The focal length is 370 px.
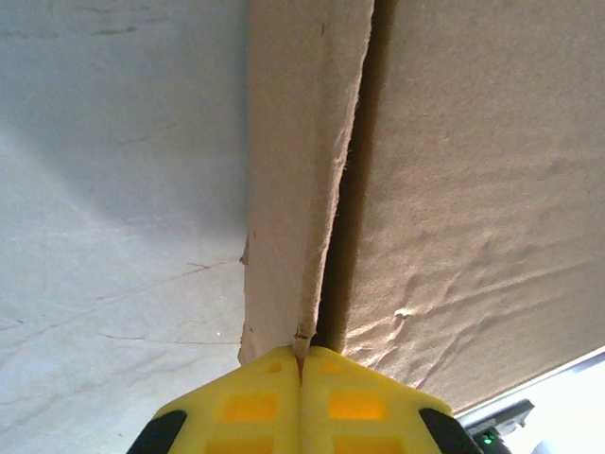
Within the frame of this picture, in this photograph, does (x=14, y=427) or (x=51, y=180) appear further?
(x=14, y=427)

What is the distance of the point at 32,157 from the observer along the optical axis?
94mm

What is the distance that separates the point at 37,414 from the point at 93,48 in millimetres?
139

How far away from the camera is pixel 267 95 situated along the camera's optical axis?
93 mm

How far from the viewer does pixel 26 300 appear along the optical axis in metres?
0.115

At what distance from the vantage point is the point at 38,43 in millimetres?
82

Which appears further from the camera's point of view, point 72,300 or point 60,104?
point 72,300

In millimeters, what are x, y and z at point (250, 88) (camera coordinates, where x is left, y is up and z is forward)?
(13, 39, 104)

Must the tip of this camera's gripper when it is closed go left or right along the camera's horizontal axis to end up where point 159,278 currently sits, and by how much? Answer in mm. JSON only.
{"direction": "left", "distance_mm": 50}

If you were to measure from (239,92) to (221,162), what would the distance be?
0.022 metres

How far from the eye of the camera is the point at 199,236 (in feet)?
0.422

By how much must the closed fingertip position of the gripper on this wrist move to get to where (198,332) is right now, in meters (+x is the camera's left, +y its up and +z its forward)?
(0.042, -0.009, 0.063)

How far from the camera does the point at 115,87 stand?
0.093 metres

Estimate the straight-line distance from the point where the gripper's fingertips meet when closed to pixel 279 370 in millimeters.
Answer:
18

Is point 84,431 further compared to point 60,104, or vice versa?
point 84,431

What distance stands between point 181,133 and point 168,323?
7.7 centimetres

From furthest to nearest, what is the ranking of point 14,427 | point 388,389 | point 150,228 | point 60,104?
point 14,427
point 150,228
point 60,104
point 388,389

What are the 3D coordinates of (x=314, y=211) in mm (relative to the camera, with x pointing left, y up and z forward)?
(-4, 3, 77)

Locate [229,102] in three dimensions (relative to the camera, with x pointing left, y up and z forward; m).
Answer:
(0.020, 0.036, 0.107)

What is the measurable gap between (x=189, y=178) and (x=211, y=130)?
1.7cm

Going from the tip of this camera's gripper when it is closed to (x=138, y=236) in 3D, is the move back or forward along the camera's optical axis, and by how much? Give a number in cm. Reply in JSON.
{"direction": "forward", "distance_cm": 2.6}

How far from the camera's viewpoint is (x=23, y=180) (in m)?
0.096

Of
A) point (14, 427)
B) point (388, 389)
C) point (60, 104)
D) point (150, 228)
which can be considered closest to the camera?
point (388, 389)

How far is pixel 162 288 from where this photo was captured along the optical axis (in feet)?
0.442

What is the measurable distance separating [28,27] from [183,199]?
0.183ft

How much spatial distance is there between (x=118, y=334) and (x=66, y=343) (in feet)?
0.056

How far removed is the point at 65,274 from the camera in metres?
0.116
